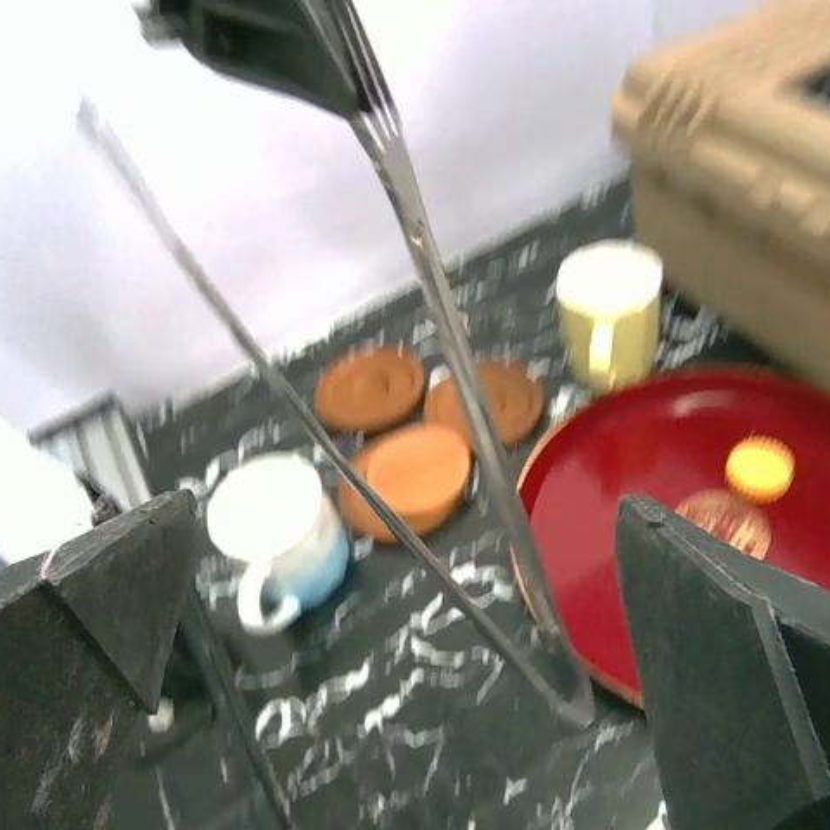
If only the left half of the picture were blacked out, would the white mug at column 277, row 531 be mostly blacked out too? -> yes
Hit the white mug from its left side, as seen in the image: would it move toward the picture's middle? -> yes
